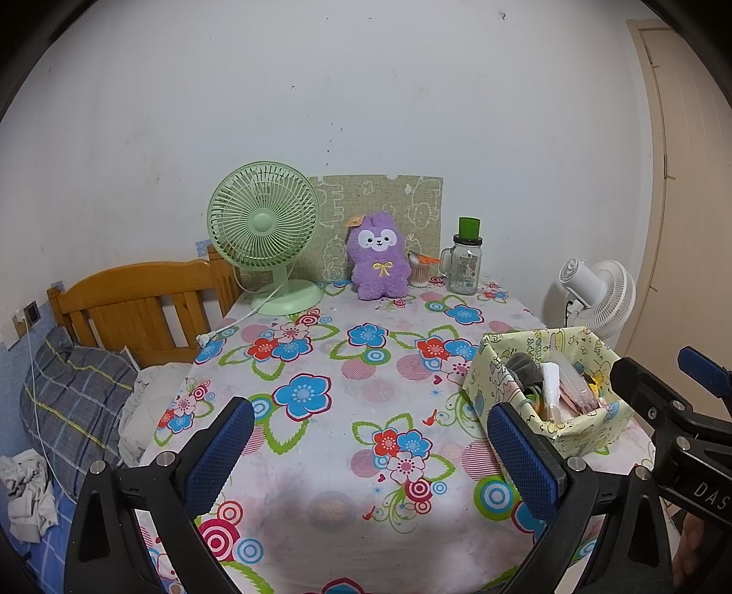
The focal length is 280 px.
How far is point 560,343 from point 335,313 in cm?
43.7

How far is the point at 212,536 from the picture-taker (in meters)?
0.18

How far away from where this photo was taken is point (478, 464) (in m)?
0.27

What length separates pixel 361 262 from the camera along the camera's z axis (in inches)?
25.23

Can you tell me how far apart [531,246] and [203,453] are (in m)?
0.96

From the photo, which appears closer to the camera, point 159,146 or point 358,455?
point 358,455

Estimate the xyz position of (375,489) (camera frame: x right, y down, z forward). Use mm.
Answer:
(7, 175, 253)

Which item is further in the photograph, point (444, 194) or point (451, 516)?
point (444, 194)

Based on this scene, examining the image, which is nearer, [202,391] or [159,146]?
[202,391]

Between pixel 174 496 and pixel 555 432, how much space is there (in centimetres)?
25.3

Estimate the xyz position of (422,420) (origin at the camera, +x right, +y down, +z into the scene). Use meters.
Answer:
(0.068, 0.127, 0.335)

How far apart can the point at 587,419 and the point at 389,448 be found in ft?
0.71

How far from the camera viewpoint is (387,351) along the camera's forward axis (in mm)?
472

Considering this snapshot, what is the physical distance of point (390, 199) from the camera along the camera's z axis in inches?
26.97

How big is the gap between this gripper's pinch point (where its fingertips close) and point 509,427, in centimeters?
6.7

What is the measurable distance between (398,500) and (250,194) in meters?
0.51

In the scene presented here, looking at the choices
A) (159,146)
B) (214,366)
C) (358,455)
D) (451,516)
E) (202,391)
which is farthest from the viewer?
(159,146)

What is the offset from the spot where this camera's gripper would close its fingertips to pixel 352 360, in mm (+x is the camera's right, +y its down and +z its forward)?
(-26, 32, 321)

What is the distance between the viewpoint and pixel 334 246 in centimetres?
72.7

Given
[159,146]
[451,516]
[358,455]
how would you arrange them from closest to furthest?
1. [451,516]
2. [358,455]
3. [159,146]

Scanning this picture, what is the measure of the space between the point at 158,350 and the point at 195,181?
0.57m

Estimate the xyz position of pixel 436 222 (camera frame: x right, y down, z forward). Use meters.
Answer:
(0.183, -0.267, 0.726)

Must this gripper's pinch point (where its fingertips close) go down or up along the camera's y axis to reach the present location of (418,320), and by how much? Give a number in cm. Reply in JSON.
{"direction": "up", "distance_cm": 3.3}

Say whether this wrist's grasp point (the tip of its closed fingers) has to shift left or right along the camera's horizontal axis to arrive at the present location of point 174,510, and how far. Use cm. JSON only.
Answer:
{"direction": "left", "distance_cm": 4.6}

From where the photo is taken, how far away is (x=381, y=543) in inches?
7.79

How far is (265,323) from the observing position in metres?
0.56

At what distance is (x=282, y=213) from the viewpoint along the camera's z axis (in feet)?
1.52
